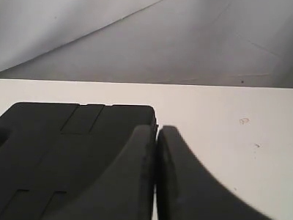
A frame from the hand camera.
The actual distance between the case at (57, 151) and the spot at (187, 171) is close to 36.6 cm.
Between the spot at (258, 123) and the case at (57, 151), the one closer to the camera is the case at (57, 151).
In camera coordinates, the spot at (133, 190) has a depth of 7.8 cm.
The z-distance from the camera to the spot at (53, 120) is 49.7 cm.
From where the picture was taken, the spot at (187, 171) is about 8.8 cm away.
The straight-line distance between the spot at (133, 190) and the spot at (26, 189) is 32.8 cm.
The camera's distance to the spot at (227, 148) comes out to 51.9 cm.
